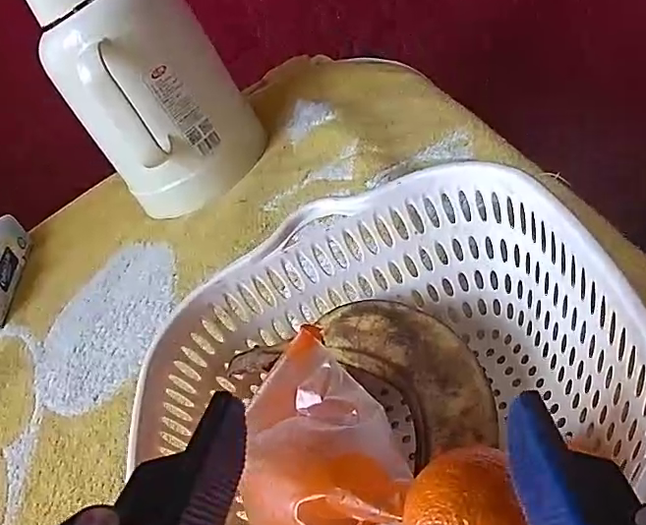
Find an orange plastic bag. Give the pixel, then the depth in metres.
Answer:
[324,476], 0.164 metres

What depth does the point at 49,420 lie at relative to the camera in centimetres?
35.9

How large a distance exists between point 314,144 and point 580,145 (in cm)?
72.4

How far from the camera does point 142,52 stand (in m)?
0.40

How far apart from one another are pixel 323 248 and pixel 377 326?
0.04 m

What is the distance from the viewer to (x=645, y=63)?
3.061ft

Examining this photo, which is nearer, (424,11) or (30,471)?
(30,471)

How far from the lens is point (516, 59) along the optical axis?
0.94m

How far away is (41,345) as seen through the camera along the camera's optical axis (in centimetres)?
42.9

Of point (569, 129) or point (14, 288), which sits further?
point (569, 129)

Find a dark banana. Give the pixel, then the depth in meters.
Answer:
(428, 348), 0.218 meters

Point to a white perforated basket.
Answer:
(575,288)

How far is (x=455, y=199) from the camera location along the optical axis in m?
0.23

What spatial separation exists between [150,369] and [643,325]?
0.17 m

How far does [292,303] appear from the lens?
0.829 feet

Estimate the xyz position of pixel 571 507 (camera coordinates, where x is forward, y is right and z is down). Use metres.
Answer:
(0.080, 0.037, 0.037)

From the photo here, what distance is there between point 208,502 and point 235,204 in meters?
0.35

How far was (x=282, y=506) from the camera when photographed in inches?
6.47

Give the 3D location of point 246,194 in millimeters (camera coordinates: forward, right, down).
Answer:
(435, -56, -49)

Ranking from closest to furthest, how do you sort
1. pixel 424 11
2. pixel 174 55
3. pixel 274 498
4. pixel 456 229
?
1. pixel 274 498
2. pixel 456 229
3. pixel 174 55
4. pixel 424 11
